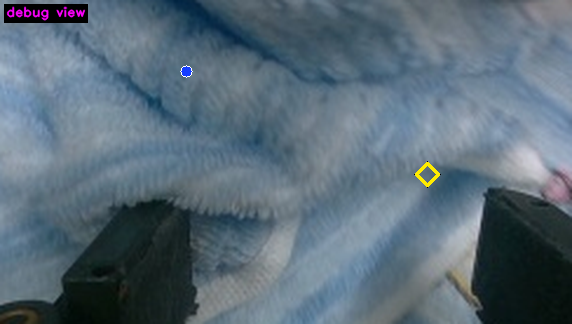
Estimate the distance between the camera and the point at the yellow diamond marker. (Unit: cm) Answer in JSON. {"estimate_cm": 11.5}
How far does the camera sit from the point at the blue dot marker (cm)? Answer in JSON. {"estimate_cm": 10.1}
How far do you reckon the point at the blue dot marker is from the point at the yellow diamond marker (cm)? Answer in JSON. {"estimate_cm": 5.7}
